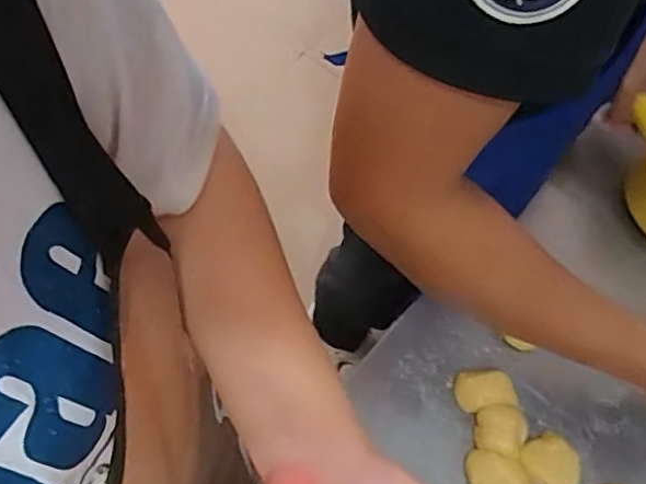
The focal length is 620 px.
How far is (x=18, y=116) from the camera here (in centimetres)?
21.9

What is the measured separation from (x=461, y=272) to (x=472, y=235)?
1.06 inches

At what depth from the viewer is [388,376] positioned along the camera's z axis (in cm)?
62.6

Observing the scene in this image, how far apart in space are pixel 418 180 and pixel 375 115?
0.046m

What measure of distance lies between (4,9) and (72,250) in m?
0.089

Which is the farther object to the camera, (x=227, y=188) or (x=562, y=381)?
(x=562, y=381)

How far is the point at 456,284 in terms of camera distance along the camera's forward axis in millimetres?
405

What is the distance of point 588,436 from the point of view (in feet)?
2.015

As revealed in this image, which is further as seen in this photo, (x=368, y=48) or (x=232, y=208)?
(x=232, y=208)

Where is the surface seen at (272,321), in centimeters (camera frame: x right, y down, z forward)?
(-2.9, 4.5, 35.2)

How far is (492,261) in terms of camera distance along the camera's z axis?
39.2 cm

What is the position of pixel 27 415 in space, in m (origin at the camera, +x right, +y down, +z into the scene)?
(-0.108, 0.064, 0.227)

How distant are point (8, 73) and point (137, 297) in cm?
11.2

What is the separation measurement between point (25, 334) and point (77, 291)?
0.028 metres

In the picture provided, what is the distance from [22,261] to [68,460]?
83 mm

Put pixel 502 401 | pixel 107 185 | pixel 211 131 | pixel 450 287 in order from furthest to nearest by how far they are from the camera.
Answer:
pixel 502 401
pixel 450 287
pixel 211 131
pixel 107 185

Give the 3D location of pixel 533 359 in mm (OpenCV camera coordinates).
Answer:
(213, 119, 637)

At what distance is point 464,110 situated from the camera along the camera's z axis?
312 mm

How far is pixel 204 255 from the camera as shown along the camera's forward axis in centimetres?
35.1

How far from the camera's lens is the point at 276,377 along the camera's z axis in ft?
1.078

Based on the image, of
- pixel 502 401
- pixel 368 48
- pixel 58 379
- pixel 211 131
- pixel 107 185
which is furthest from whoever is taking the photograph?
pixel 502 401

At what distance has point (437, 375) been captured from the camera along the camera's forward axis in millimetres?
628

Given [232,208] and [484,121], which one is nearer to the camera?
[484,121]
